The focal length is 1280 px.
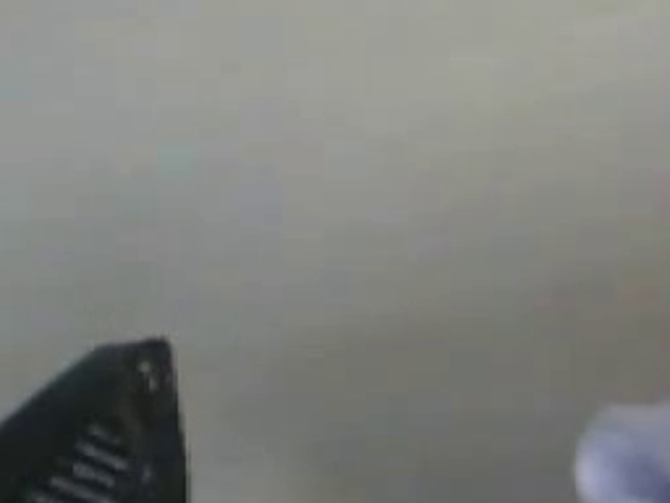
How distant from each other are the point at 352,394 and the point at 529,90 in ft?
0.185

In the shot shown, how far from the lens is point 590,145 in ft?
0.676

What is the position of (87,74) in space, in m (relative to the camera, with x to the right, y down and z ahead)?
(-0.042, -0.031, 0.229)

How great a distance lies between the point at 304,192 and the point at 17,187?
4.9cm

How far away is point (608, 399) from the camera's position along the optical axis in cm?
19.8

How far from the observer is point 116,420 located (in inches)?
4.29

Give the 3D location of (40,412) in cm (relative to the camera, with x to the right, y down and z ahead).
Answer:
(-2.2, 1.2, 10.8)

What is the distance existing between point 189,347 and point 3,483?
118mm

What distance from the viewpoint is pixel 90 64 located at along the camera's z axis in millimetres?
229

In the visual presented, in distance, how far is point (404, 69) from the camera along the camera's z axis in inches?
8.51

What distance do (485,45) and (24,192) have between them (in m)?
0.081

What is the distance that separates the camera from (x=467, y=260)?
207 mm

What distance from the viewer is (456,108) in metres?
0.213

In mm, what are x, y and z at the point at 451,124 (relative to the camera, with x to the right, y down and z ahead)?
(19, -21, 212)

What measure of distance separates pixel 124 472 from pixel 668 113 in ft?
0.403

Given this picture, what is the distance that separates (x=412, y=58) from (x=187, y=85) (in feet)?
0.127

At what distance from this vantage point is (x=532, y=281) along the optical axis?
20.4 cm

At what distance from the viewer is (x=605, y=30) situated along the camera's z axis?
0.209m
